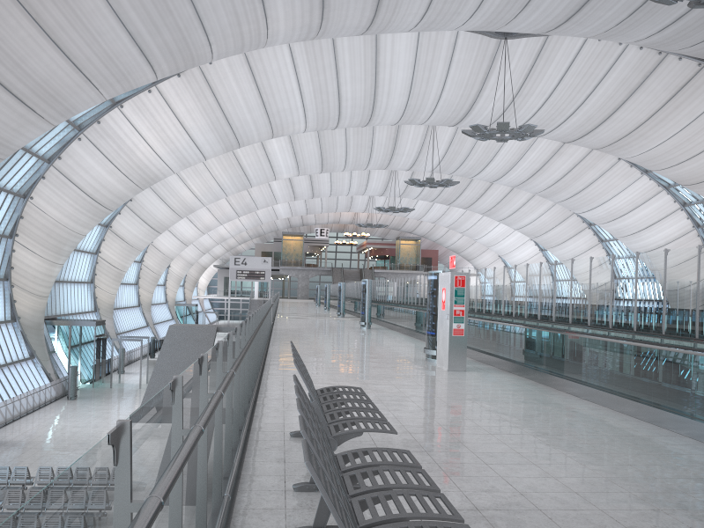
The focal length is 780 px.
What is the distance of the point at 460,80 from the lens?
42.1m

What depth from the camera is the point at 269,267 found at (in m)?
29.5

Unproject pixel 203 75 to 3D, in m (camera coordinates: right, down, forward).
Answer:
(-7.27, -9.28, 38.81)

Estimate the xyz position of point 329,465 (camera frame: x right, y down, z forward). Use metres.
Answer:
(-0.09, 0.84, 3.22)

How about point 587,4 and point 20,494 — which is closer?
point 20,494

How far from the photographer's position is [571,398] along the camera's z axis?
10848 millimetres

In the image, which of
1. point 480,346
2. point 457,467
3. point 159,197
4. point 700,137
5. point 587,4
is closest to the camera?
point 457,467

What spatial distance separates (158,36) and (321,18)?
5798 mm

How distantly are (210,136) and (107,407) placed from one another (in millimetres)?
15437

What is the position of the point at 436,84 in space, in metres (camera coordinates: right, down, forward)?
(4.57, -9.67, 42.39)

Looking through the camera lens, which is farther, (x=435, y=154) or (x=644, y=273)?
(x=435, y=154)

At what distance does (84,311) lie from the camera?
57423mm

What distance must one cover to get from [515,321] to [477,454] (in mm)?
12092

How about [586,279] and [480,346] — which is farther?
[480,346]

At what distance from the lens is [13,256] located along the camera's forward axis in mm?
41426

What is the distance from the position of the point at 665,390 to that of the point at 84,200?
38.5 m

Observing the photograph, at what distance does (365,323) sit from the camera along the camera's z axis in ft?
96.6

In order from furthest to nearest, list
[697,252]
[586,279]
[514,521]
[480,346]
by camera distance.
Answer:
1. [480,346]
2. [586,279]
3. [697,252]
4. [514,521]

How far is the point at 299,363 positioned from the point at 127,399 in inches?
1557

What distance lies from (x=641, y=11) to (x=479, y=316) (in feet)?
46.9

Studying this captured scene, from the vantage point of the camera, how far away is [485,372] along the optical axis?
1412 cm

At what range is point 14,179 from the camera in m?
37.6

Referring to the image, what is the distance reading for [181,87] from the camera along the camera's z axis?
39089mm
